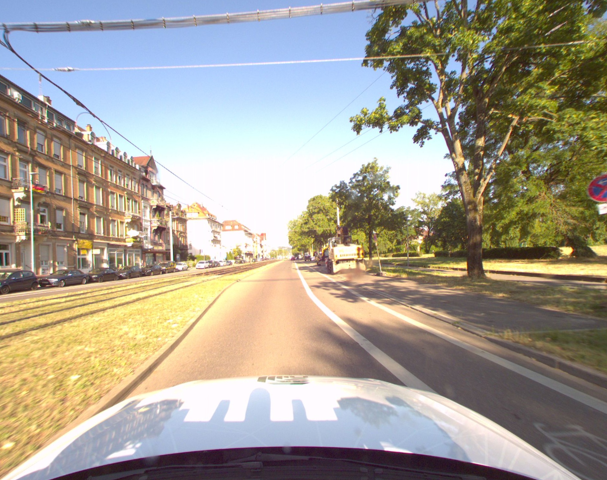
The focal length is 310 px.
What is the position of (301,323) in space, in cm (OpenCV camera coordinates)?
(-8, 195, 727)

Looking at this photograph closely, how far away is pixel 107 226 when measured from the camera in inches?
1484

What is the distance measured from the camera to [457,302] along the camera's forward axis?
32.3 feet

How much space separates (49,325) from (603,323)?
1163 cm

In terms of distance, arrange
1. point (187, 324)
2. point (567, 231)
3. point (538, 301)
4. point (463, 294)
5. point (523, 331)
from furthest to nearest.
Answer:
point (567, 231)
point (463, 294)
point (538, 301)
point (187, 324)
point (523, 331)

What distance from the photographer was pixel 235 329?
6852 millimetres

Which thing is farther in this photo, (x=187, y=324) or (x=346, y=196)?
(x=346, y=196)

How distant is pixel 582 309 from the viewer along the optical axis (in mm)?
7586

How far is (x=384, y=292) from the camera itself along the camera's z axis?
533 inches

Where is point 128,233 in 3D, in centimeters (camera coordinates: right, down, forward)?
(-2448, -92, 4132)

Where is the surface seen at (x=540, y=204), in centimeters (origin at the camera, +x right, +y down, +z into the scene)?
(1324, -193, 1891)

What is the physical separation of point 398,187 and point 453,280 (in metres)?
17.5

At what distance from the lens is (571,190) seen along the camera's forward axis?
68.2ft

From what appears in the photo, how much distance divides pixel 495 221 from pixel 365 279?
9.47 meters

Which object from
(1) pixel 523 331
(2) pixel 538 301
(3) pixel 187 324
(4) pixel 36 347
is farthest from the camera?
(2) pixel 538 301

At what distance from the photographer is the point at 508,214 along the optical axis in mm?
20231

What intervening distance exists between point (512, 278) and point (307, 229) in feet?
165

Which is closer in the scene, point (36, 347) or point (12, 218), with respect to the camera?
point (36, 347)

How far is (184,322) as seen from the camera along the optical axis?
675 cm

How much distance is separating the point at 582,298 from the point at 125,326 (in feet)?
36.6

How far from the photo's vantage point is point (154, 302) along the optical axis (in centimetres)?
1014

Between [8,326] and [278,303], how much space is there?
23.9 ft

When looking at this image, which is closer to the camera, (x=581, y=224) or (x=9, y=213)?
(x=581, y=224)
